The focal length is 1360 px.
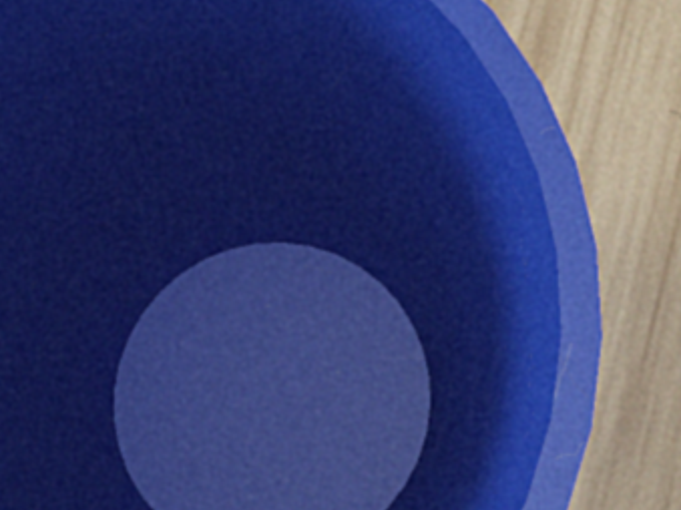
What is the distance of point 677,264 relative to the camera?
0.684ft

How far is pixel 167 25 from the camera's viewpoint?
13.5 cm

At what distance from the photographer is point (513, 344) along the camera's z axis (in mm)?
121

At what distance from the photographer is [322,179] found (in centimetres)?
17.4

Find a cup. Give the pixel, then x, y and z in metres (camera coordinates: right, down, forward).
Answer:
[91, 296], at (-0.034, 0.006, 0.190)

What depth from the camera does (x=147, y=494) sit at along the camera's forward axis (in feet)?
0.674

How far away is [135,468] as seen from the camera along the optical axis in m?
0.206

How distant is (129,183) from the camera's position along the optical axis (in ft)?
0.568

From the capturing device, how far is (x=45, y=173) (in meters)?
0.158
